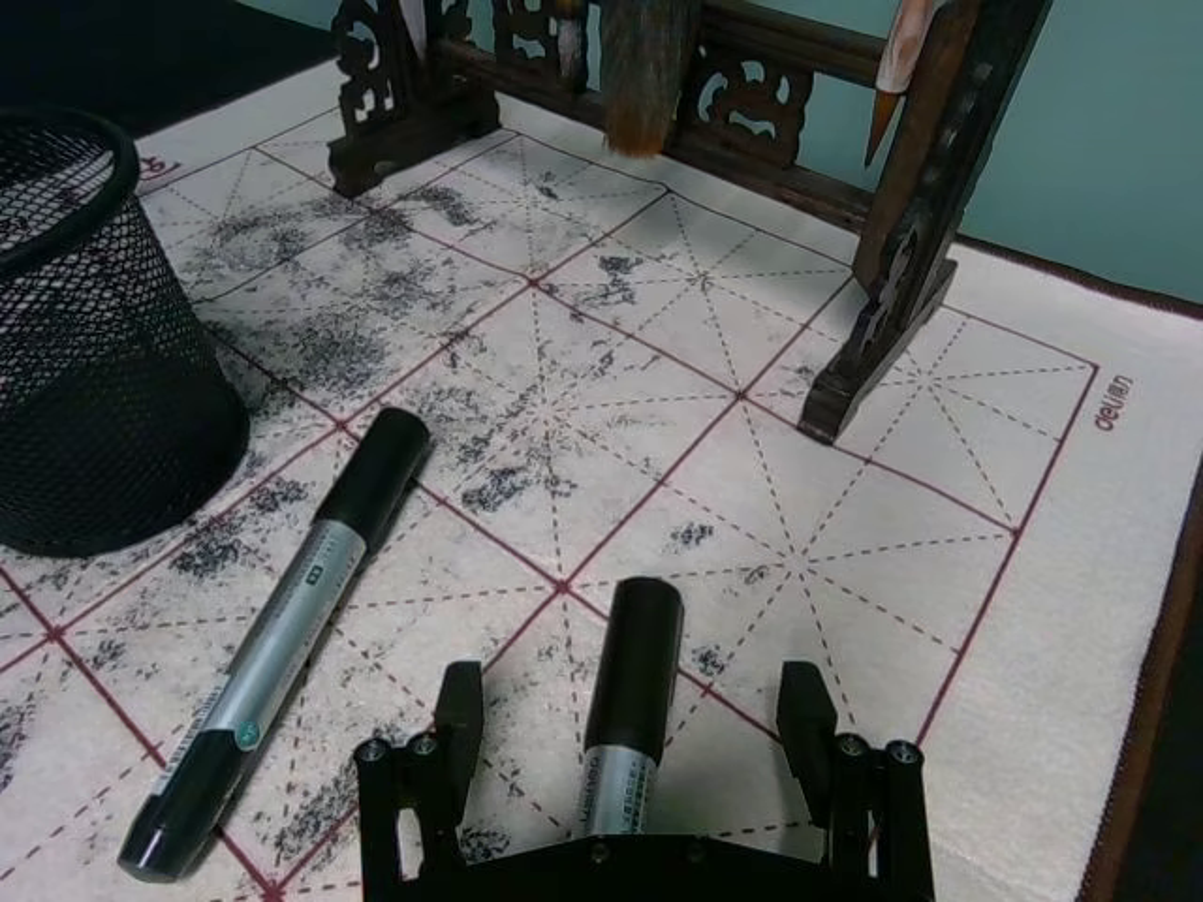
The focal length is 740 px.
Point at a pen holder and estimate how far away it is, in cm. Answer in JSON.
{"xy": [85, 357], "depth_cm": 18.2}
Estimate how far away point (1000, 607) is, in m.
0.209
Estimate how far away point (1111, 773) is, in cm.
18.0
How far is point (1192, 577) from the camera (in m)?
0.213
